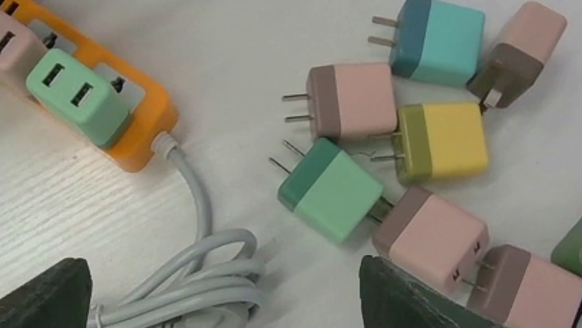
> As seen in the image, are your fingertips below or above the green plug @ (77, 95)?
below
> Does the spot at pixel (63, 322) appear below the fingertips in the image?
yes
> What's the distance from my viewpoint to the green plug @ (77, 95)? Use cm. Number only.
27.6
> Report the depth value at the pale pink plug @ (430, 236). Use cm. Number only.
29.8
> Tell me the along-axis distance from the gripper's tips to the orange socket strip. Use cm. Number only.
15.4
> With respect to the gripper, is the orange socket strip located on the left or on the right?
left
